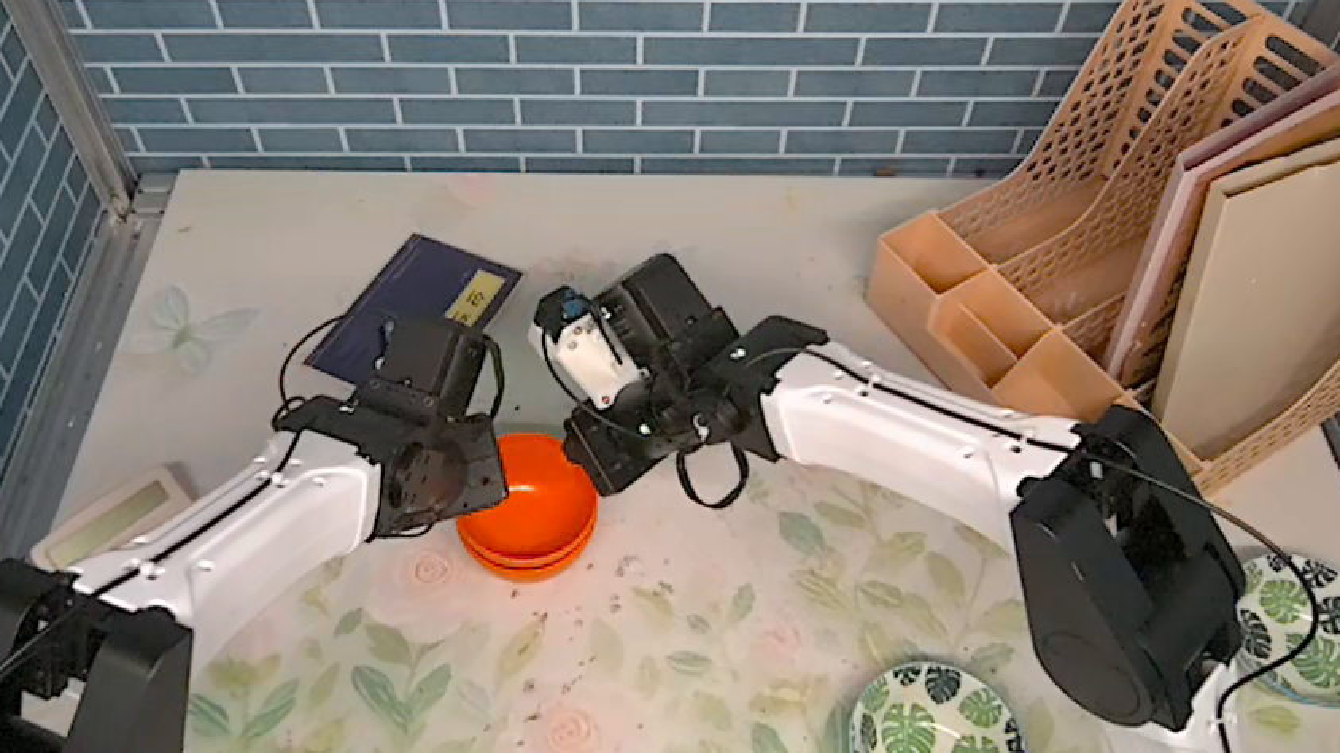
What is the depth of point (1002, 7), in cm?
110.7
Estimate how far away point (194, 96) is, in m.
1.19
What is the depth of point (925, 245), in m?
1.10
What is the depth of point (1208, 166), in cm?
83.1
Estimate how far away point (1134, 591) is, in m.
0.54
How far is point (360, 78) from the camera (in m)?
1.17
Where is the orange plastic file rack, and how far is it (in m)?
(1022, 281), 1.102 m
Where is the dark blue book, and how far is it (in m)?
(423, 277), 1.144 m
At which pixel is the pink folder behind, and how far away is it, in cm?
(1140, 337), 94.0 cm
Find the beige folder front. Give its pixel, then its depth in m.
(1294, 254), 0.965 m
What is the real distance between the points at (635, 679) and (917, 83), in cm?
64.7
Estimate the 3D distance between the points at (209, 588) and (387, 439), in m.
0.16
